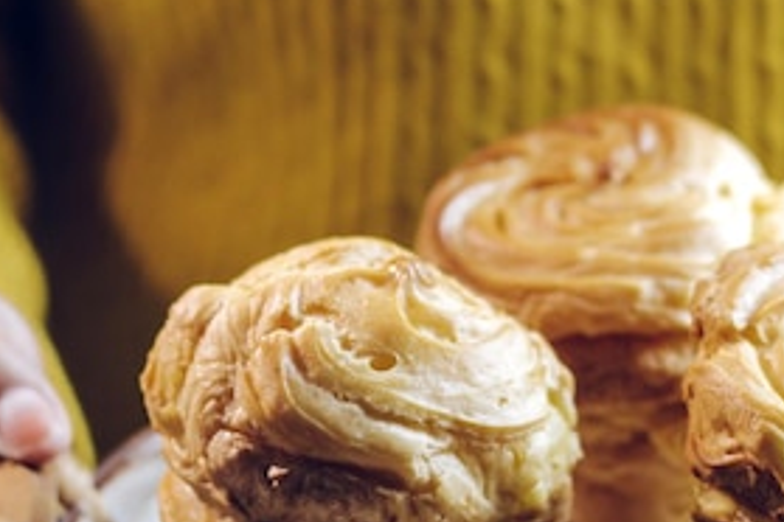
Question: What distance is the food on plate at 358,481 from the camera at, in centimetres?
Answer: 51.4 cm.

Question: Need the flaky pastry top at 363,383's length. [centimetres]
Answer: 7.3 cm.

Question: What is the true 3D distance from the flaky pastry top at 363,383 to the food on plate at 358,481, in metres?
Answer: 0.017 m.

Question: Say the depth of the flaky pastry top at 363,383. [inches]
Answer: 20.2 in.

